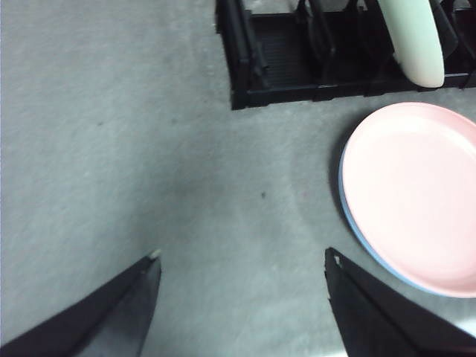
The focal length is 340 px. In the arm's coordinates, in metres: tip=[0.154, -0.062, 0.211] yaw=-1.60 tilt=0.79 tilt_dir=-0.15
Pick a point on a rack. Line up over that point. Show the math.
Rack: at (297, 60)
Spot straight below the gripper: (219, 302)
Offset right in the image ≈ 0.085 m
Offset up in the image ≈ 0.265 m
Image right, in the arm's axes = (cos(yaw), sin(yaw)) = (cos(-1.60), sin(-1.60)) = (-0.029, -1.000)
Image up, in the arm's axes = (-sin(yaw), cos(yaw)) = (1.000, -0.029)
Move = offset right · image right + offset up · image up = 0.085 · (-0.029, -1.000) + 0.265 · (1.000, -0.029) = (0.263, -0.093) m
New position = tip + move = (0.154, -0.062) + (0.263, -0.093) = (0.417, -0.155) m
Distance to move = √(0.263² + (-0.093)²) = 0.279 m
Already lined up (within 0.02 m)? 0.279 ≥ 0.02, so no
